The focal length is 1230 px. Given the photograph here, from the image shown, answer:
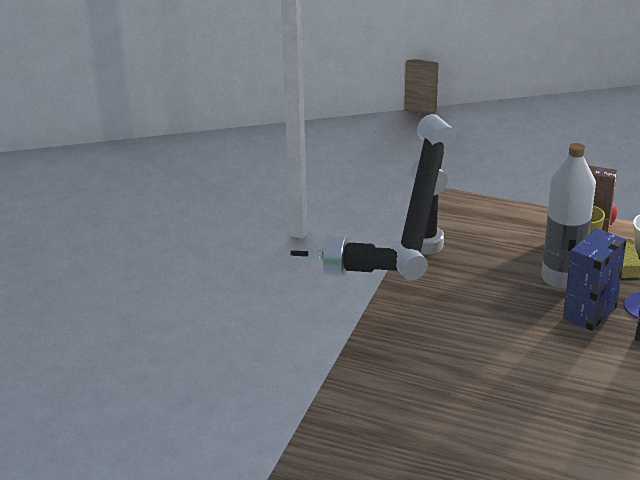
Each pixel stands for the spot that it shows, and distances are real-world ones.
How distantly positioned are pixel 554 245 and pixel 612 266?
151mm

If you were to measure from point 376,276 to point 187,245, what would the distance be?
2.277ft

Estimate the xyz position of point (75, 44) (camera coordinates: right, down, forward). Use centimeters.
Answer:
(-94.5, -75.6, 475.6)

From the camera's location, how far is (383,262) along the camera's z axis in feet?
8.049

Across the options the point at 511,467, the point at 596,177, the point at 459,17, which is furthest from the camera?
the point at 459,17

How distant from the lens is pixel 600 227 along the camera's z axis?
8.411 feet

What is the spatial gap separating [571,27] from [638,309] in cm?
287.0

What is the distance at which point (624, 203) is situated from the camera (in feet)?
14.905

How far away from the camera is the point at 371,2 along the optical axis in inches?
192.55

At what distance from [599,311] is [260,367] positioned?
62.44 inches

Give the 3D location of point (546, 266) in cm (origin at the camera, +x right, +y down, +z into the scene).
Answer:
(46.8, 5.5, 254.1)

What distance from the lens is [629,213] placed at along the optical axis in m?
4.486

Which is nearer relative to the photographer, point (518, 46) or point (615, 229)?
point (615, 229)

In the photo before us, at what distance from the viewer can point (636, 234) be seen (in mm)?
2598

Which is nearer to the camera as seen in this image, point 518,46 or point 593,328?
point 593,328

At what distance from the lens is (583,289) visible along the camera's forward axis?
7.833ft

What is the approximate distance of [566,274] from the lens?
8.272 feet
